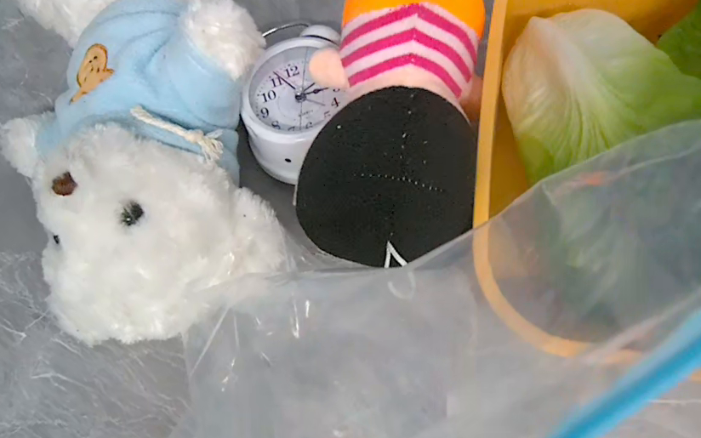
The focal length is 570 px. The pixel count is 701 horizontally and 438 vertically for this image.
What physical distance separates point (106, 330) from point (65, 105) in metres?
0.129

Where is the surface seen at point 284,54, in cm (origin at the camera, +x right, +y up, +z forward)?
(-4.4, 10.4, 38.9)

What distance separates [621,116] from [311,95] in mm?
191

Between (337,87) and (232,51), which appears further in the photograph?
(337,87)

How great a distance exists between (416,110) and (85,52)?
0.205 metres

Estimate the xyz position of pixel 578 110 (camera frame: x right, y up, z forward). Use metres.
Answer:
(0.117, 0.052, 0.287)

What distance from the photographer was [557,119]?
0.294 metres

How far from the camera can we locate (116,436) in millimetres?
356

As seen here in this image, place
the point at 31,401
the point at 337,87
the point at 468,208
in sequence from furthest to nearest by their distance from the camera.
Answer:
the point at 31,401 > the point at 337,87 > the point at 468,208

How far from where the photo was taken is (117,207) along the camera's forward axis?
30.3 centimetres

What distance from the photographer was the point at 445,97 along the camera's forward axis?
0.323 meters

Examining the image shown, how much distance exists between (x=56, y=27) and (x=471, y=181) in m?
0.325

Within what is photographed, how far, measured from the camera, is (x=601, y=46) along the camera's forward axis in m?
0.300

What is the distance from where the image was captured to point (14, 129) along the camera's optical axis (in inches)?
15.65

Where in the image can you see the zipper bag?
[470, 412]

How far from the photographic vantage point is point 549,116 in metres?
0.297

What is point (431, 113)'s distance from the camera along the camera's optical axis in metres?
0.305
